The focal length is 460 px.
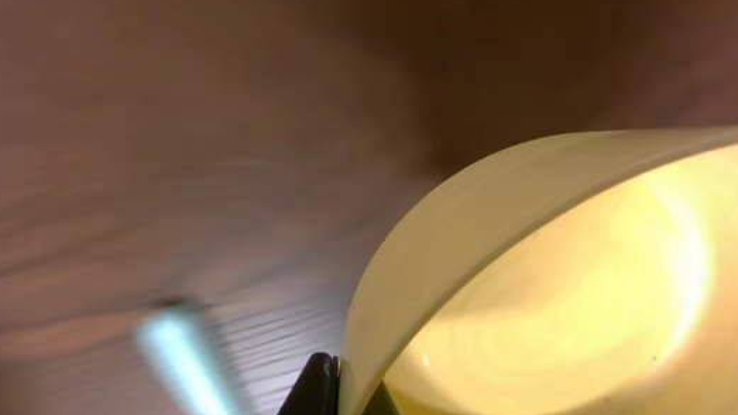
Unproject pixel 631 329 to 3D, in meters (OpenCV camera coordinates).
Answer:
(0.076, 0.036, 0.137)

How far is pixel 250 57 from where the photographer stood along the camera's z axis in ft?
0.61

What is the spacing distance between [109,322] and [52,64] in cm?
11.9

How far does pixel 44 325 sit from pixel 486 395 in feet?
0.68

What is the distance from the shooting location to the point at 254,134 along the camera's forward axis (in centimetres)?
19.2

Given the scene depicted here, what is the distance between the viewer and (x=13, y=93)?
18.9cm

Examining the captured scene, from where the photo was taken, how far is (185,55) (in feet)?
0.61

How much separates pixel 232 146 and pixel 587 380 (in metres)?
0.16

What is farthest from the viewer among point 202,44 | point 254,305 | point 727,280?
point 254,305

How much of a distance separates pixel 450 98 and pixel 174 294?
0.492 feet

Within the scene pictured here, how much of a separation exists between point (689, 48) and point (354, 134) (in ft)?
0.43

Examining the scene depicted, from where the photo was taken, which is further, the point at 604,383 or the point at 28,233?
the point at 28,233

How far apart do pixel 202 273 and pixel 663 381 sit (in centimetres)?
17.6

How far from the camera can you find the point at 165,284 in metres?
0.20

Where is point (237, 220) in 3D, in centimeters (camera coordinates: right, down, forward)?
(-5.8, 0.6, 19.9)

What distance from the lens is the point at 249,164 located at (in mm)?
194

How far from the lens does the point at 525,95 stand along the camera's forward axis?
7.39 inches

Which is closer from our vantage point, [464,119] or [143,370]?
[464,119]

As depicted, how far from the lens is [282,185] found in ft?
0.64

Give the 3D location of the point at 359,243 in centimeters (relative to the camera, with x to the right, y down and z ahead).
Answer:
(-0.5, 1.6, 20.0)

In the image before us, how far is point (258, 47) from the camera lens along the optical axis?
0.18 metres

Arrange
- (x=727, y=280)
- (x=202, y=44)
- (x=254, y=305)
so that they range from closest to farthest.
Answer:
(x=727, y=280), (x=202, y=44), (x=254, y=305)

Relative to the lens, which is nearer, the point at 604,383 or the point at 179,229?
the point at 604,383
